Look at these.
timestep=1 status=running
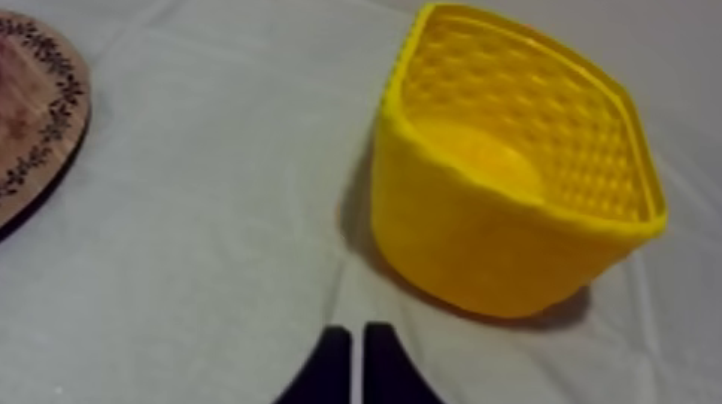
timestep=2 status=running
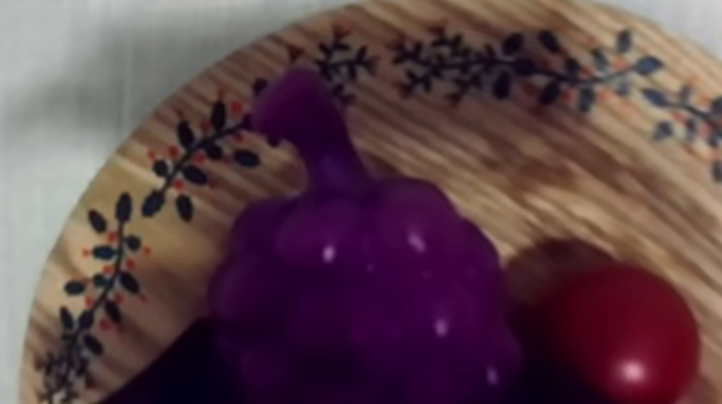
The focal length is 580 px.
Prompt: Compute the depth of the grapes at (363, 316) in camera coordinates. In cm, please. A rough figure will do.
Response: It's about 10cm away.

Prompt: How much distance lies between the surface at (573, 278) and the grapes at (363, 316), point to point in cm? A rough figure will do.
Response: Roughly 5cm in a straight line.

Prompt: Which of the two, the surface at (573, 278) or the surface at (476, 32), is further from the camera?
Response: The surface at (476, 32) is the farther one.

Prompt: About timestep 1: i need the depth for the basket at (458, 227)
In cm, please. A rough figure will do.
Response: The basket at (458, 227) sits about 30cm away.

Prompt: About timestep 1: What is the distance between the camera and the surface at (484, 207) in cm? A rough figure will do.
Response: 28cm from the camera.

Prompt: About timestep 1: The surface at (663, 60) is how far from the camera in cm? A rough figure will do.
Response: Approximately 62cm.

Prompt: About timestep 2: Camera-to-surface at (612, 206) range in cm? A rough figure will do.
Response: 15cm from the camera.

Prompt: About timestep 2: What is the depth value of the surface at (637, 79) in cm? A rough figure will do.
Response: I'd say 15cm.

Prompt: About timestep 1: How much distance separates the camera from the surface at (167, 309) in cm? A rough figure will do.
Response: It's about 30cm away.

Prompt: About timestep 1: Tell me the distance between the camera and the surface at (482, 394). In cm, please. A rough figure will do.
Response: Depth: 32cm.

